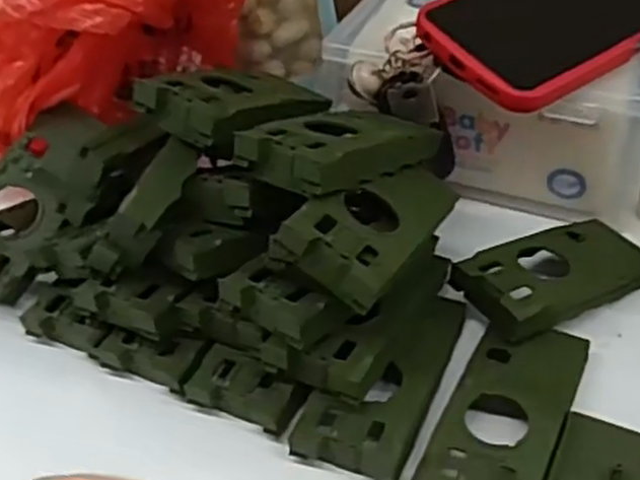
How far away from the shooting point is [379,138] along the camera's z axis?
34.3 centimetres

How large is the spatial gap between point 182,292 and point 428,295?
0.115 metres

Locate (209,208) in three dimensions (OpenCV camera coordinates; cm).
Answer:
(-5.0, -1.4, 34.9)

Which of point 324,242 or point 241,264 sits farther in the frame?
point 241,264

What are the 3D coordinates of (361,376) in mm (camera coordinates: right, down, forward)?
(17, 54, 307)

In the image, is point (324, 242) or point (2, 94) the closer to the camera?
point (324, 242)

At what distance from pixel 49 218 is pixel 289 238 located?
157mm

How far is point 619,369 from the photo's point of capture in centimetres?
34.9

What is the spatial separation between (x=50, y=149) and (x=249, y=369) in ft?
0.547

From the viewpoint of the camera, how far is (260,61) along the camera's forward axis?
484mm

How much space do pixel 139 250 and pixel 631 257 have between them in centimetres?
24.1

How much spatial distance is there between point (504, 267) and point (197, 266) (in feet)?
0.466

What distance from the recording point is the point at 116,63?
0.410 metres

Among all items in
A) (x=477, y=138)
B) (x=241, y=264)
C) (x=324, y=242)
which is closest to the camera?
(x=324, y=242)

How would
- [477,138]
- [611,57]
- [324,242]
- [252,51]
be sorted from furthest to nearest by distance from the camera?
[252,51] > [477,138] > [611,57] > [324,242]

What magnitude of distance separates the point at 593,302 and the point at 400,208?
0.363 feet

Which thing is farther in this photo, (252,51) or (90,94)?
(252,51)

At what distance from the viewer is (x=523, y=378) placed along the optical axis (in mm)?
326

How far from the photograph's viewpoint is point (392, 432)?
312 mm

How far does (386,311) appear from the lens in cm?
34.2

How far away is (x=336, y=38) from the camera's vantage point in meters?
0.433

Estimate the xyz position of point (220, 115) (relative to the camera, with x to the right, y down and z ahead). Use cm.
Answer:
(-4.3, -5.4, 33.5)

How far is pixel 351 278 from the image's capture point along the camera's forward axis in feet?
0.955
